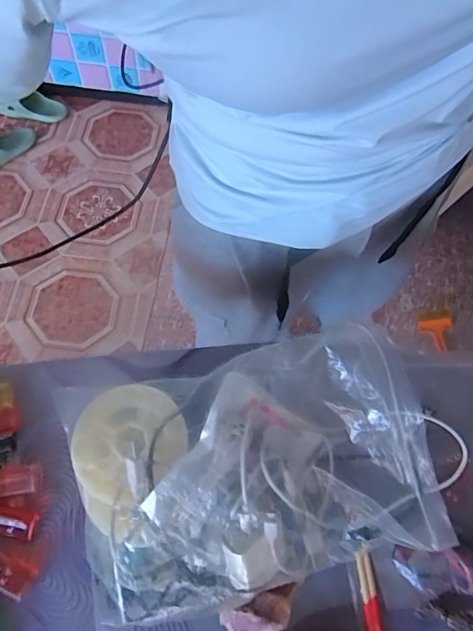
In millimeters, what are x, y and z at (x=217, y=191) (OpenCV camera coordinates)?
(-17, -109, 394)

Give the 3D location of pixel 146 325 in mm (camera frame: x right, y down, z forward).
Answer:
(-238, 23, 1193)

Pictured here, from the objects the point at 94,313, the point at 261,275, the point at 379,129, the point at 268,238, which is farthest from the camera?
the point at 94,313

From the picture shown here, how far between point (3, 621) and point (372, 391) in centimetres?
31.1

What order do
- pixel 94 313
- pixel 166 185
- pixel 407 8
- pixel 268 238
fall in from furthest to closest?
pixel 166 185, pixel 94 313, pixel 268 238, pixel 407 8

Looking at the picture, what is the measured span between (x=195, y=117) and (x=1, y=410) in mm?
292

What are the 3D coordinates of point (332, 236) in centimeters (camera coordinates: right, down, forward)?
(8.4, -7.0, 40.2)

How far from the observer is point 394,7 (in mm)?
180

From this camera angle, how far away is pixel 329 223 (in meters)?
0.389

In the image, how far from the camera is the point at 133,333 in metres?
1.178

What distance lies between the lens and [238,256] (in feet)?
1.541

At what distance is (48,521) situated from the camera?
0.368 meters

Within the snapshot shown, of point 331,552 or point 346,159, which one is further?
point 331,552

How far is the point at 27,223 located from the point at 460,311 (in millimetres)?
1224

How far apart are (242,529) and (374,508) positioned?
99 mm

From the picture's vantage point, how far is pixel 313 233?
397 mm

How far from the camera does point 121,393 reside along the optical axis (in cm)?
35.7

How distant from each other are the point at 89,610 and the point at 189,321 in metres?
0.865

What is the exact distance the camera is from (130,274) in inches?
49.00

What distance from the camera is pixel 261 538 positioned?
315 millimetres

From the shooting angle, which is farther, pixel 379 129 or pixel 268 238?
pixel 268 238

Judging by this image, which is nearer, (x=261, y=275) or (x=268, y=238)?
(x=268, y=238)

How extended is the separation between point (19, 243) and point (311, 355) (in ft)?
3.868
